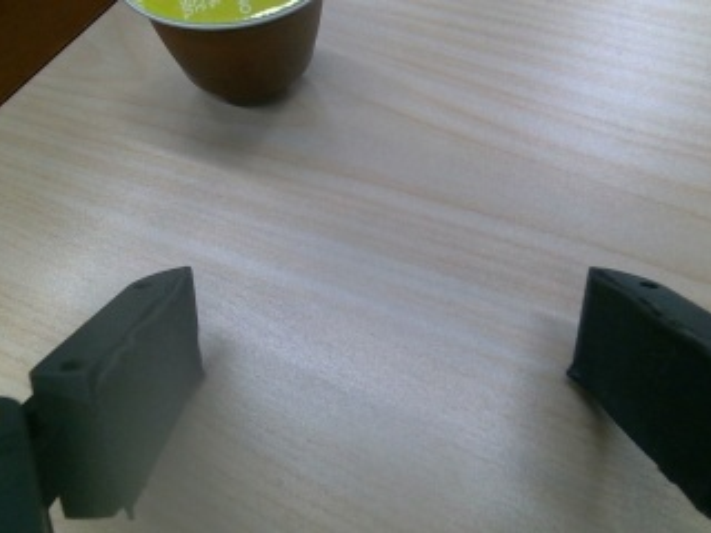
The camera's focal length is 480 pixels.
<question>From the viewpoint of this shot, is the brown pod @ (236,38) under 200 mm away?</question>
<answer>Yes.</answer>
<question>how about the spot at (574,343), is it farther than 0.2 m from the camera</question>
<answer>No.</answer>
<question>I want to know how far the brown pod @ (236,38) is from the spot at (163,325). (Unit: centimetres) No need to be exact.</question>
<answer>Around 7 cm.</answer>
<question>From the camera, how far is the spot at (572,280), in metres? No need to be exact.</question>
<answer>Around 0.11 m.</answer>
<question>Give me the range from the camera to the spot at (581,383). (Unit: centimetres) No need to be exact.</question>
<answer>Around 10 cm.</answer>
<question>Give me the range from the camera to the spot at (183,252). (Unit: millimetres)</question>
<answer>Around 116 mm.</answer>
